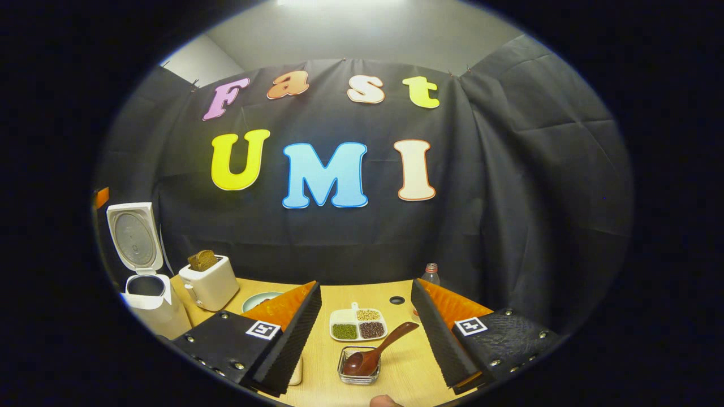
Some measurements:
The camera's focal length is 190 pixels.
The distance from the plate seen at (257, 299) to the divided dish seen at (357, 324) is 13.9 inches.
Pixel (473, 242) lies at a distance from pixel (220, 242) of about 44.3 inches.
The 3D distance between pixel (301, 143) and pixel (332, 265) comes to 23.3 inches.
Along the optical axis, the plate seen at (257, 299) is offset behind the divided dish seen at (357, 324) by 2.7 inches.
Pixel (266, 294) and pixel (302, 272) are 8.6 inches apart.
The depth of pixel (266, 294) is 19.6 inches.
